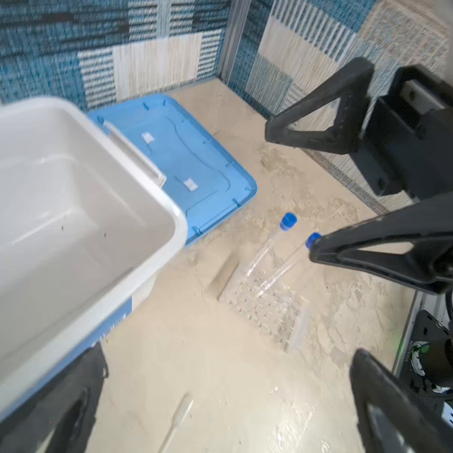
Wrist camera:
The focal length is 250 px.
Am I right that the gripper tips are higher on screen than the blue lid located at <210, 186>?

No

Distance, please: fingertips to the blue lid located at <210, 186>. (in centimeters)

43.9 centimeters

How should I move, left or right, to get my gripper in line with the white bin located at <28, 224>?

Left

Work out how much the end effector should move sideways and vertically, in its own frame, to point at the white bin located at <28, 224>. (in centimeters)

Left by 28.0 centimeters; down by 8.2 centimeters

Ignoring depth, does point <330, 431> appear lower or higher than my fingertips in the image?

Lower

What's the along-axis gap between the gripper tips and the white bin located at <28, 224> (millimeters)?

265 millimeters

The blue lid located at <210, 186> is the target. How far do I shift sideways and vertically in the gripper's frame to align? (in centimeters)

Left by 2.9 centimeters; down by 8.9 centimeters

